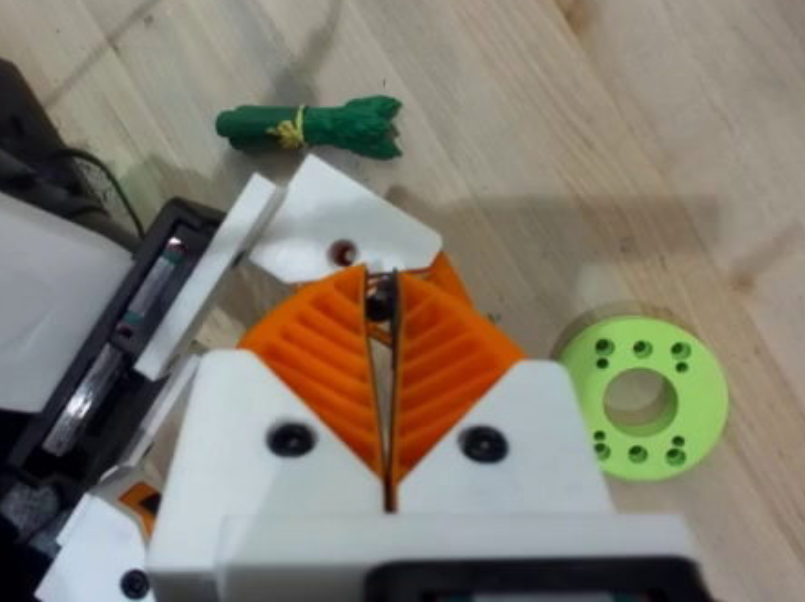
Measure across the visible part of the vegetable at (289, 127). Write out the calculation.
Real size ≈ 10.0 cm
Endpoints: (216, 127), (395, 127)
Size in the image = 395 - 216 = 179 px
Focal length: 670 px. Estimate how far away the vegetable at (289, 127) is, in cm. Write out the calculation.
Distance = focal length · real size / size in the image = 670 · 10.0 / 179 = 37.4 cm
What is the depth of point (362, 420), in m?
0.125
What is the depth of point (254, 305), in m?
0.397
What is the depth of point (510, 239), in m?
0.370
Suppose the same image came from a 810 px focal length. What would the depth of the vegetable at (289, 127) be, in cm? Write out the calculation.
Distance = focal length · real size / size in the image = 810 · 10.0 / 179 = 45.3 cm
